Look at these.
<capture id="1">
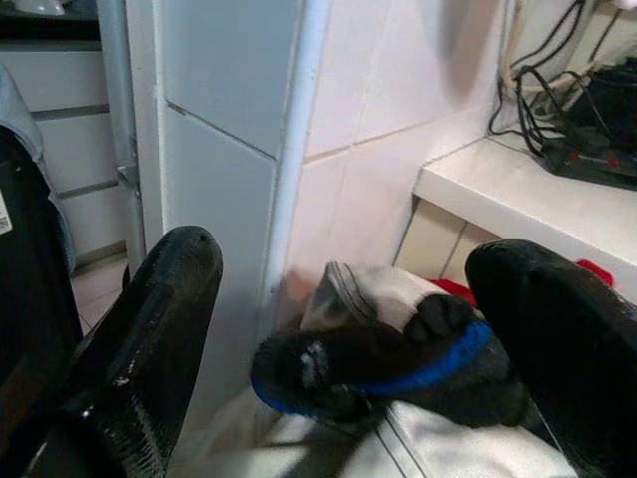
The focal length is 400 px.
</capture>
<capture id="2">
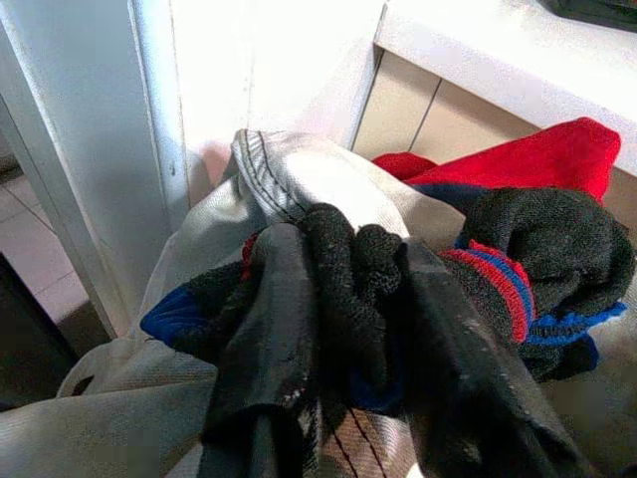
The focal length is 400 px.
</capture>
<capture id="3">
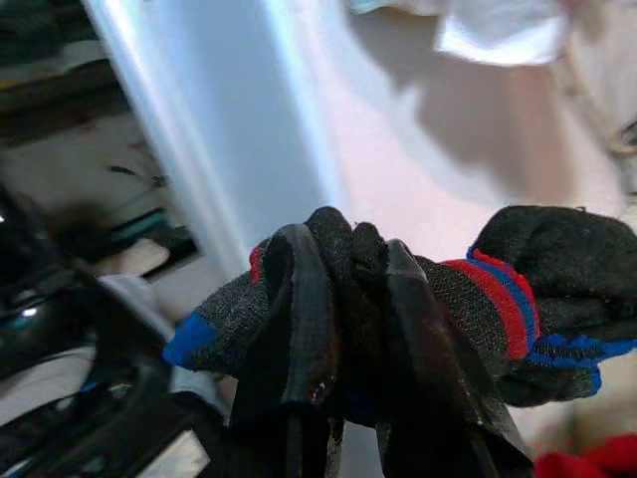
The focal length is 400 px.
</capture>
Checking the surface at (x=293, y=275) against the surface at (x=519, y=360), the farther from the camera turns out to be the surface at (x=519, y=360).
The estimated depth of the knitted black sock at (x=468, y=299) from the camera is 10cm.
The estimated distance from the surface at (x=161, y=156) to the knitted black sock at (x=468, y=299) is 28cm.
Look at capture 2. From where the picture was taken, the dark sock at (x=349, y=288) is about 7cm away.
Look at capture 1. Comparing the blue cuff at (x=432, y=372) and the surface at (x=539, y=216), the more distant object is the surface at (x=539, y=216).
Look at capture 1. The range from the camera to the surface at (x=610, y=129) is 60cm.
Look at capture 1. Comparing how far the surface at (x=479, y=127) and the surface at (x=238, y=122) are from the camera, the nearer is the surface at (x=238, y=122).
